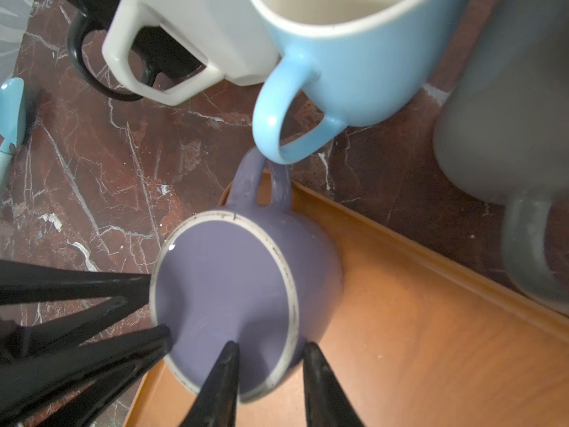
The orange tray at (441, 350) is positioned to the gripper's right.
Among the lilac mug at (247, 285) and the blue mug at (361, 51), the end effector's fingertips are closer to the lilac mug.
Along the gripper's pointing direction, the orange tray at (441, 350) lies ahead of the fingertips by 0.028 metres.
